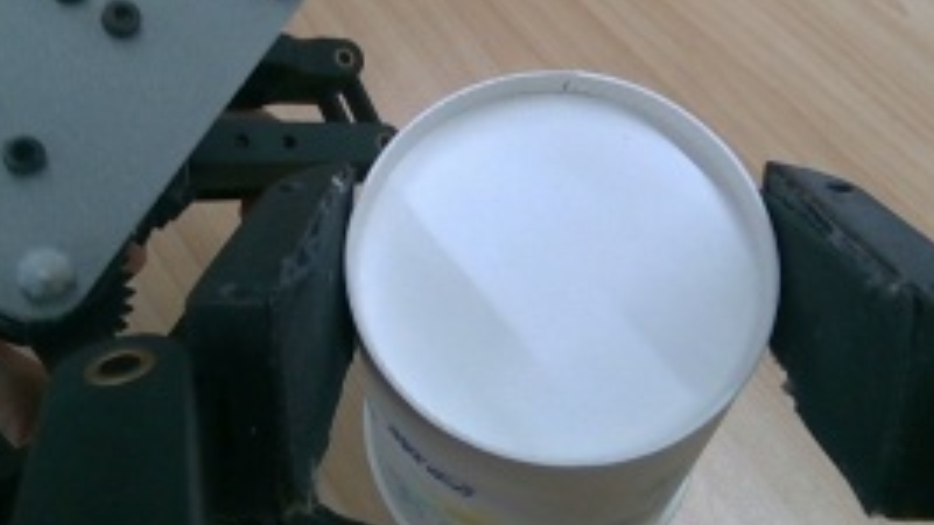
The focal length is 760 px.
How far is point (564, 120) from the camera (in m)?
0.095
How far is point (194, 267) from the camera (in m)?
0.298
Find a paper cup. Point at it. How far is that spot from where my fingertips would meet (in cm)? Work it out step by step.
Where the fingertips would meet: pixel (548, 218), depth ≈ 11.2 cm
Paper cup: pixel (564, 253), depth ≈ 8.7 cm
Forward = object depth − fingertip depth = 8.7 − 11.2 = -2.5 cm
Right of the fingertips ≈ 0.0 cm
Down from the fingertips ≈ 0.3 cm
Total distance = √(forward² + right² + down²) = √((-2.5)² + 0.0² + 0.3²) = 2.5 cm
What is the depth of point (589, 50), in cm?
34.9
